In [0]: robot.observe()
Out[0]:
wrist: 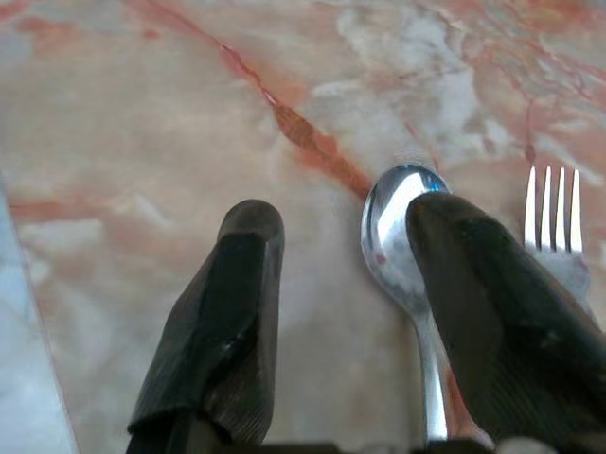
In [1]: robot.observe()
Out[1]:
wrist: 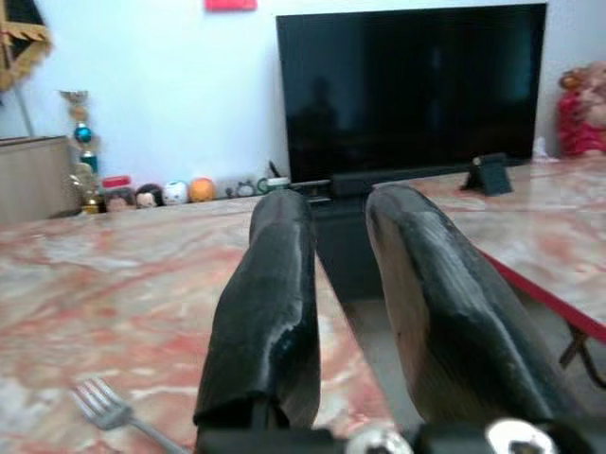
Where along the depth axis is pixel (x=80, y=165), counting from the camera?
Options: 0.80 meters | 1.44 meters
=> 1.44 meters
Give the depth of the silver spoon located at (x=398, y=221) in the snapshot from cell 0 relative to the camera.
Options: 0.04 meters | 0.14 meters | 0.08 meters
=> 0.14 meters
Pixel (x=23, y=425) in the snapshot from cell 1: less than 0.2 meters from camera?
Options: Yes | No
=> No
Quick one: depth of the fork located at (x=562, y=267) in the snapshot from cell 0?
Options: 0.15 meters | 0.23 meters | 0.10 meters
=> 0.15 meters
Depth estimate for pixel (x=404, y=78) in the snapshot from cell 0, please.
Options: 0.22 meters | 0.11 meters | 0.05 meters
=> 0.22 meters
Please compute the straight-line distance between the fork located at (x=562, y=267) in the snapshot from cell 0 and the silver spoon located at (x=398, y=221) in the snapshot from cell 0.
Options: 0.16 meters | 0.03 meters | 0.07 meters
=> 0.07 meters
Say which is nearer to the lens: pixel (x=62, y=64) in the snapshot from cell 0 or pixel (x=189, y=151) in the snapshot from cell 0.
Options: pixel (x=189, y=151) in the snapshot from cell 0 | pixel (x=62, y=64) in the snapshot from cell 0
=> pixel (x=189, y=151) in the snapshot from cell 0
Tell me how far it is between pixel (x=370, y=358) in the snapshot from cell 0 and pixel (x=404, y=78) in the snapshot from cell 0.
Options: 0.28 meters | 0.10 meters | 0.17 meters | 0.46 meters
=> 0.17 meters
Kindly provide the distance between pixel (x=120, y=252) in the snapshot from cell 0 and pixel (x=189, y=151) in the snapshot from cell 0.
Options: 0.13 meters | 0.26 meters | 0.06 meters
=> 0.06 meters
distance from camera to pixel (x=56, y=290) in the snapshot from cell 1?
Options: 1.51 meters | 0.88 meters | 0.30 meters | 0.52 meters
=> 0.52 meters
